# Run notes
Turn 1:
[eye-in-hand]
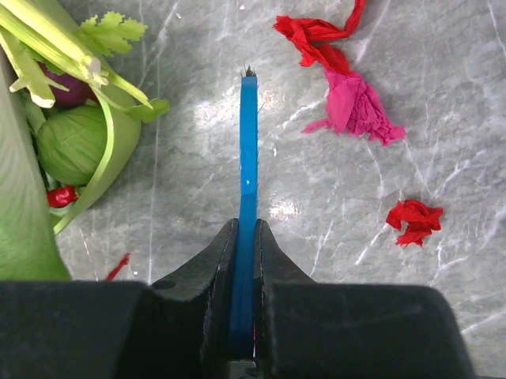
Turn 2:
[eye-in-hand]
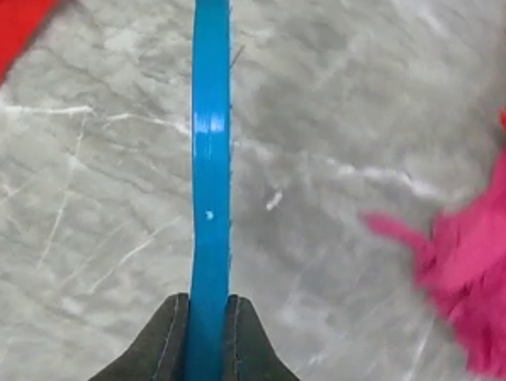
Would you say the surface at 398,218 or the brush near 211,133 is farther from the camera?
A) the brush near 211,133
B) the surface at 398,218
B
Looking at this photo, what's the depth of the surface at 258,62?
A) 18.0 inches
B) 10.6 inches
B
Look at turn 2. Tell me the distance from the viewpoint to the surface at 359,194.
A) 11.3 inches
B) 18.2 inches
A
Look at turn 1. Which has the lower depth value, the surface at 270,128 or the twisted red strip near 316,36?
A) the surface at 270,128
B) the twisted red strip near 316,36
B
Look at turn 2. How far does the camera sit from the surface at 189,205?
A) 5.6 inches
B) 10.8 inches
B
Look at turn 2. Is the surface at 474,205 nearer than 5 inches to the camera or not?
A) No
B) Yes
A
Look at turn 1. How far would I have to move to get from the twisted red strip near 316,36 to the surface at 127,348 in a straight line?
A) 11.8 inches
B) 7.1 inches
A
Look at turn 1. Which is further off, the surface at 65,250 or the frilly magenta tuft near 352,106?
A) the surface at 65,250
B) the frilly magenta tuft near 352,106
A
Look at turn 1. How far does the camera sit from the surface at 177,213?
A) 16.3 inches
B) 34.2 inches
A
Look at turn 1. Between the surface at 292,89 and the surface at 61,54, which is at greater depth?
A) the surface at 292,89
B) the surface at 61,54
A
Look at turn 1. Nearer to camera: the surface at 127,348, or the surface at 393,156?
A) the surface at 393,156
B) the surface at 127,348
B
